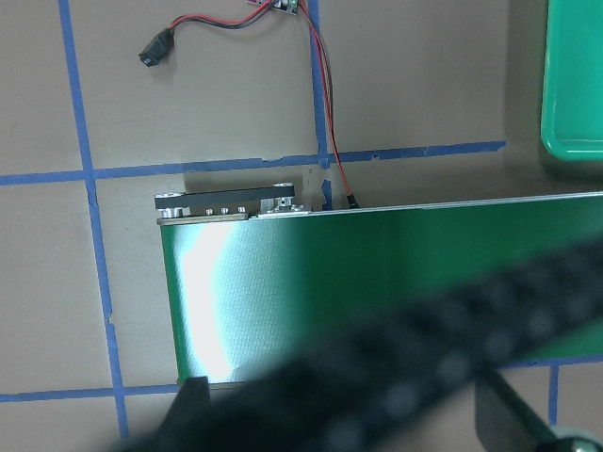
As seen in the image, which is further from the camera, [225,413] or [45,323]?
[45,323]

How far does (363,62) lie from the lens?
429mm

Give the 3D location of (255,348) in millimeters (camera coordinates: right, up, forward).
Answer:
(-44, -111, 399)

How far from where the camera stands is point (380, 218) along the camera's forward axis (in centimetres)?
38.2

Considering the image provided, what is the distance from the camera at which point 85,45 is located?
1.392 ft

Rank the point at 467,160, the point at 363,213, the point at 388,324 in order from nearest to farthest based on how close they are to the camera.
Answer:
1. the point at 388,324
2. the point at 363,213
3. the point at 467,160

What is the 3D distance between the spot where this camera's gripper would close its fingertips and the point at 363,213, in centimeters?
23.5

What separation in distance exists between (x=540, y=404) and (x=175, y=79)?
52.2 cm

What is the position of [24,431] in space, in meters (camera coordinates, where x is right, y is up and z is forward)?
(-0.313, -0.229, 0.487)

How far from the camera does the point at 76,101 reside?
43.3 cm

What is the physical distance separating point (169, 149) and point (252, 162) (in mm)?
84

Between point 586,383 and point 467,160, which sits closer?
point 467,160

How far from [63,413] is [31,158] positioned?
280 mm

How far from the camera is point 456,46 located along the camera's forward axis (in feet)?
1.401

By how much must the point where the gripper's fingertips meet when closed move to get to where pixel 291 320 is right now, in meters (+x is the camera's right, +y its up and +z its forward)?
(-0.024, -0.027, 0.236)

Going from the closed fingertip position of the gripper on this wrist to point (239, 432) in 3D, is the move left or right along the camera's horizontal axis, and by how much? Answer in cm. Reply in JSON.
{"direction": "left", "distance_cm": 3.2}

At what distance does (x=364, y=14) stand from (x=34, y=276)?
43.0cm

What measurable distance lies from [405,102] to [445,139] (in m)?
0.055

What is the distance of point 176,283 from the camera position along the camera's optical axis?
0.390 metres

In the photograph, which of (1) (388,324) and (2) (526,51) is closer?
(1) (388,324)

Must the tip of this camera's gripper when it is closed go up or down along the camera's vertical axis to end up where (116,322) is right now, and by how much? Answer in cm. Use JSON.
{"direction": "down", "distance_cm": 4.4}

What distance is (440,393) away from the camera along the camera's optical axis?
192 mm

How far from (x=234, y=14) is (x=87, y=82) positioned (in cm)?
15.9

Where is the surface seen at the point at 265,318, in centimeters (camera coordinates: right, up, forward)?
(-3.5, -8.2, 39.5)

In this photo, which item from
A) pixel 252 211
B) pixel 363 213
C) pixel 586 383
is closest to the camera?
pixel 363 213

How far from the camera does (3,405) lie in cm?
48.2

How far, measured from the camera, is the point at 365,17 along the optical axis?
422mm
